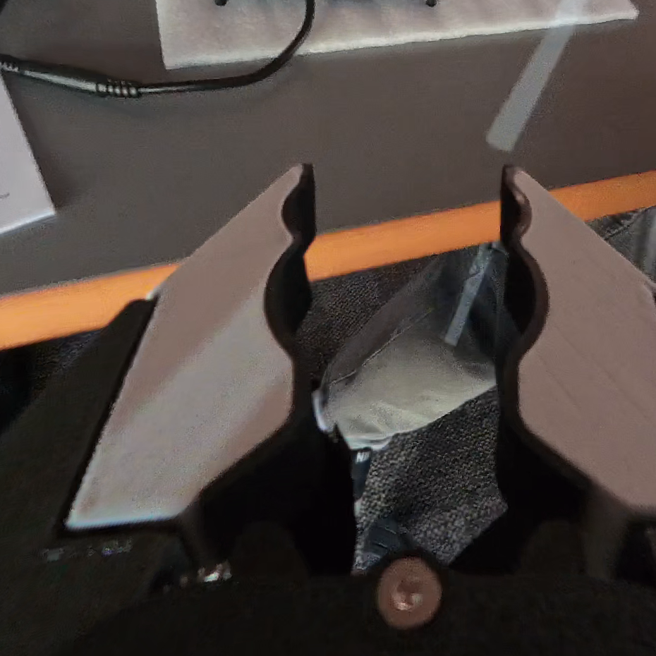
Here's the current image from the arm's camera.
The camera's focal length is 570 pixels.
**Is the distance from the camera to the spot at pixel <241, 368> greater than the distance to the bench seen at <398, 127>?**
no

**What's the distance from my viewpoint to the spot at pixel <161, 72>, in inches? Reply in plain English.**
About 10.9in.

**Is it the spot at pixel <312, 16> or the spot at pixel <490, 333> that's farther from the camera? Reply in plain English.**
The spot at pixel <490, 333> is the more distant one.

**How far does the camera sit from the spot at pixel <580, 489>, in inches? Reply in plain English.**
Close to 2.6in.

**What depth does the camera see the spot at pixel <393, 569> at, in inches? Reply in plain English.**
Roughly 2.4in.

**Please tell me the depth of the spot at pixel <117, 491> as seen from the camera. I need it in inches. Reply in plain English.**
Around 2.9in.

